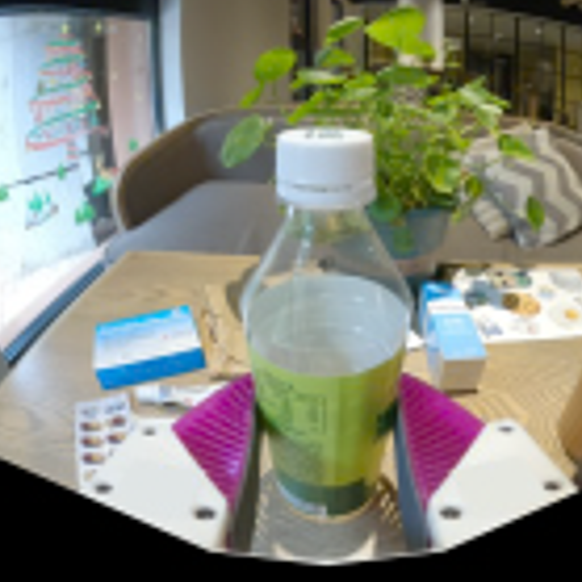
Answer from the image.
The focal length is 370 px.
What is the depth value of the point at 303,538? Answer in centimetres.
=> Looking through the camera, the point at 303,538 is about 18.8 centimeters away.
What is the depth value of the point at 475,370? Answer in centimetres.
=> Looking through the camera, the point at 475,370 is about 26.0 centimeters away.
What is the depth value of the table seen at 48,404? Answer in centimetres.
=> Looking through the camera, the table seen at 48,404 is about 27.3 centimeters away.
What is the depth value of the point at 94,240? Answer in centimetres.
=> Looking through the camera, the point at 94,240 is about 122.6 centimeters away.
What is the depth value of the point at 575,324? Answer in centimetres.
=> Looking through the camera, the point at 575,324 is about 31.8 centimeters away.
